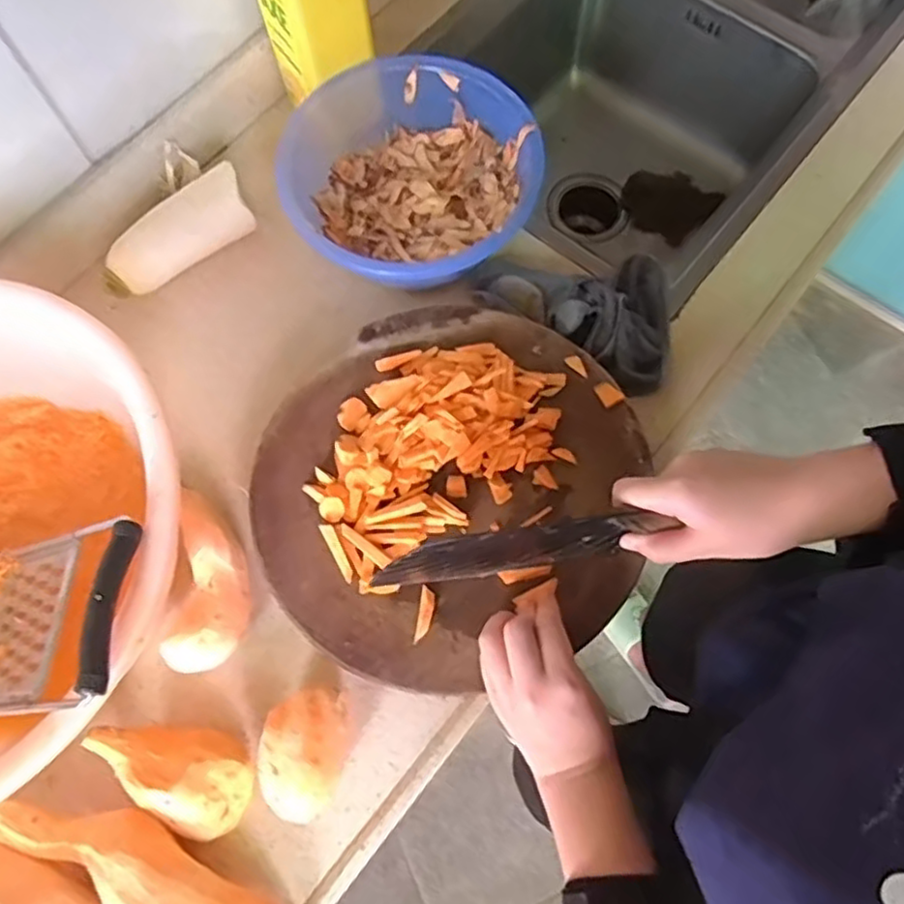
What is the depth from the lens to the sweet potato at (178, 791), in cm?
47.2
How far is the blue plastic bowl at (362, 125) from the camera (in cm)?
60.5
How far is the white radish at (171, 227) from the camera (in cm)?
60.2
